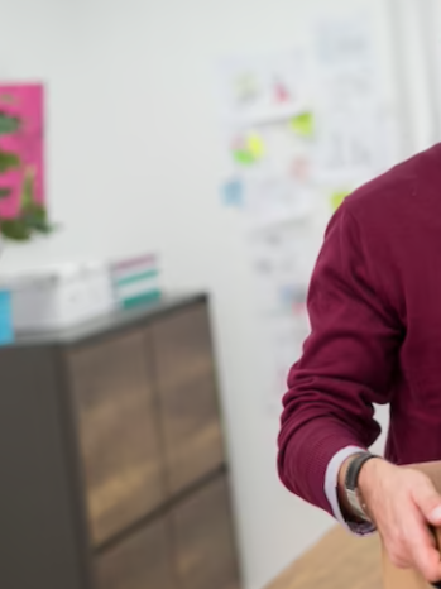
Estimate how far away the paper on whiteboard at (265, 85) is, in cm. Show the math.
Endpoints: (223, 89), (306, 80)
Real size ≈ 25.3 cm
Size in the image = sqrt((306 - 223)^2 + (89 - 80)^2) = 83 px
Focal length ≈ 1330 px
Depth = focal length * real size / size in the image = 1330 * 25.3 / 83 = 405.4 cm
